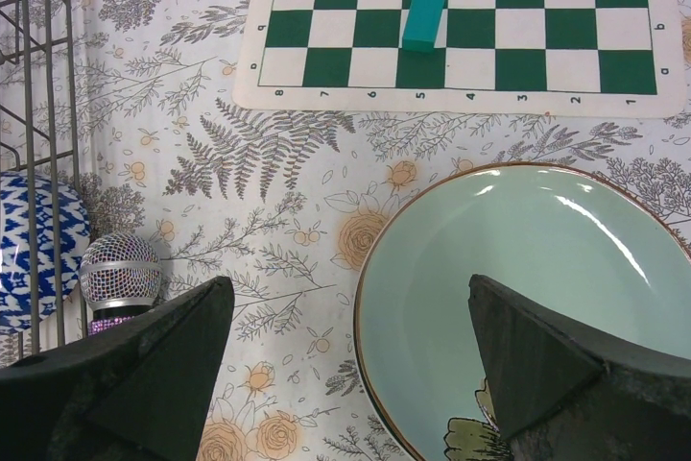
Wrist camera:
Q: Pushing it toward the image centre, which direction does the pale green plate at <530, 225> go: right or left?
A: left
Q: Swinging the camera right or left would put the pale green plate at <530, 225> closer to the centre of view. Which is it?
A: right
